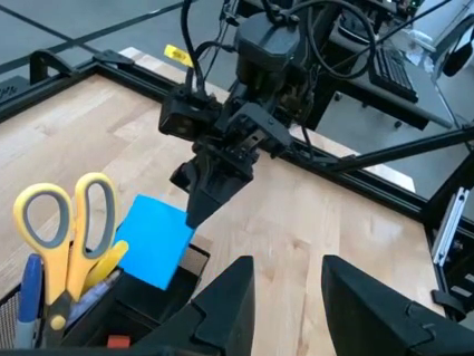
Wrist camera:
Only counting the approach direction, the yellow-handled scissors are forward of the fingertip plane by 14.1cm.
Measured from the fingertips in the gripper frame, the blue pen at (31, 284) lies 16.4cm to the left, 8.2cm down and 12.0cm forward.
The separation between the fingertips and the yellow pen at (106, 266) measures 21.6cm.
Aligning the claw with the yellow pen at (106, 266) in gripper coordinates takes 12.5cm to the left and 8.7cm down.
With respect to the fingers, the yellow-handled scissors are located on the left.
